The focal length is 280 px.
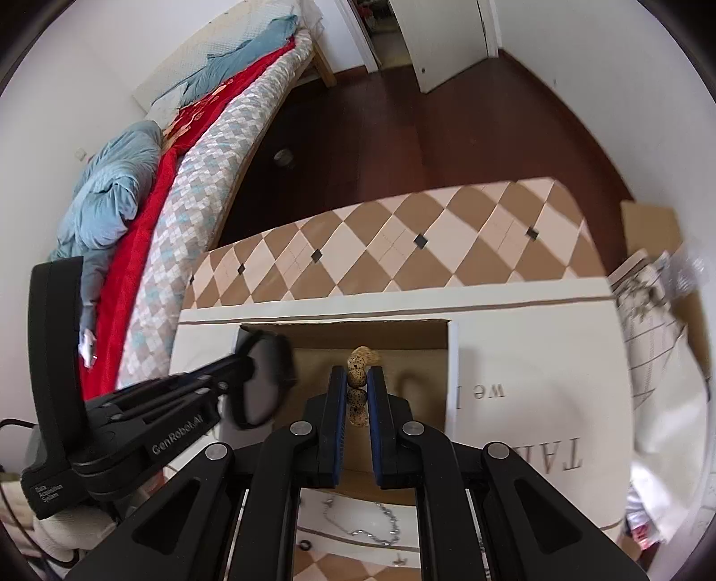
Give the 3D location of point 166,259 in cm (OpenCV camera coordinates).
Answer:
(-38.0, -8.8, 45.4)

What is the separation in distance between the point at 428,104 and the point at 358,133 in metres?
0.388

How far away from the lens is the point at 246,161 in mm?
653

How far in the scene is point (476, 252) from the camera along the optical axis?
9.91 inches

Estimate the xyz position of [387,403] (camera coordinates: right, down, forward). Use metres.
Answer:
(0.011, 0.035, 0.092)

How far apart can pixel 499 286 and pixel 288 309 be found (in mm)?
223

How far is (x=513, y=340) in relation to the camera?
211mm

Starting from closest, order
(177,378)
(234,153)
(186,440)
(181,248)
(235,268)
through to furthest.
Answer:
(186,440) < (177,378) < (235,268) < (181,248) < (234,153)

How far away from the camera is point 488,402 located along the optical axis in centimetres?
20.0

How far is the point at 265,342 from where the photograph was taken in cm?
22.9

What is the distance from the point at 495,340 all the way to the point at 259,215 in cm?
115.0

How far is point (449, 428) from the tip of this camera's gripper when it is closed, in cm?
6.6

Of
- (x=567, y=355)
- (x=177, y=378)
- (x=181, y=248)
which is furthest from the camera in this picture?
(x=181, y=248)

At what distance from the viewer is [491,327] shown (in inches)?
8.74

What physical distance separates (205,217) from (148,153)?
0.471 m

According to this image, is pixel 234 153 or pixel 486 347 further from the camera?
pixel 234 153

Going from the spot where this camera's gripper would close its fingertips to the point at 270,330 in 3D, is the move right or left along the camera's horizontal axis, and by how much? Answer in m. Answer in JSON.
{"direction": "left", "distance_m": 0.075}

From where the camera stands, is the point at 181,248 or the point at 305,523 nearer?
the point at 305,523

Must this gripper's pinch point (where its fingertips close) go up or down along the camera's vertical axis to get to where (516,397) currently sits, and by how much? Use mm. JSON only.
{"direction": "down", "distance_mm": 42}

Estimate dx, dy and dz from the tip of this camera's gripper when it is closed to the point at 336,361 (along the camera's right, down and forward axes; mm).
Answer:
(-20, 19, 130)

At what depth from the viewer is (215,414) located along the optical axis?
112 mm

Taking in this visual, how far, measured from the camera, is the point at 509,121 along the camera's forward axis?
34.20 inches

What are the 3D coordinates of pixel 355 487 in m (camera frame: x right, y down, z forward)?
(0.000, 0.127, 0.160)

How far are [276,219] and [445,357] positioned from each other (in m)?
1.023

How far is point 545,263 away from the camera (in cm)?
22.1

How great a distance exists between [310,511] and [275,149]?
1.603 m

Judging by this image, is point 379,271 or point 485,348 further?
point 379,271
